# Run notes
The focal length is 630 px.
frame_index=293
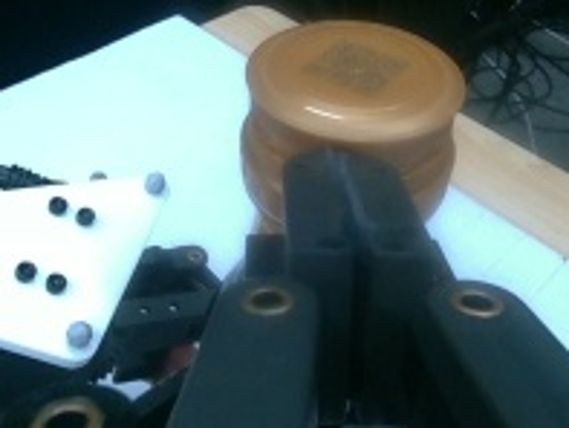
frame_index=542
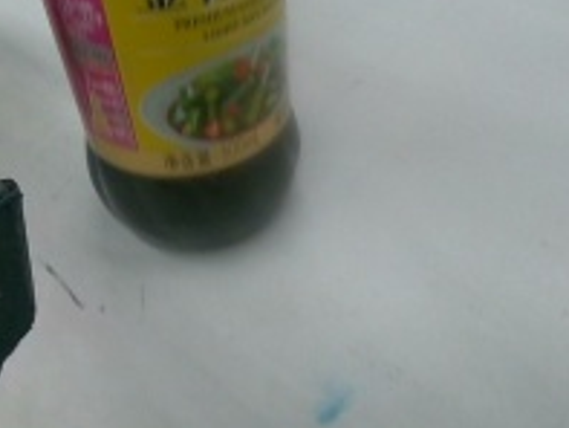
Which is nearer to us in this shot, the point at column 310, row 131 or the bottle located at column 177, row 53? bottle located at column 177, row 53
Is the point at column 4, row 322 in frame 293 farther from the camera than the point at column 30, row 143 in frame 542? no
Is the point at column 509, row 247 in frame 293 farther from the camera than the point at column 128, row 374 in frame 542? yes
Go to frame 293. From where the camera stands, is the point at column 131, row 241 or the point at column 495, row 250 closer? point at column 131, row 241
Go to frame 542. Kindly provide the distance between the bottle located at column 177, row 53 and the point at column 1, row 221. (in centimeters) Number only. 7.7
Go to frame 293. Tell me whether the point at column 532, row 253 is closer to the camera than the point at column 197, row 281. no
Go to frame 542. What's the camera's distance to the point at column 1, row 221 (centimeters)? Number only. 7.7
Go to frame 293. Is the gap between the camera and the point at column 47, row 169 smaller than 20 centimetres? no
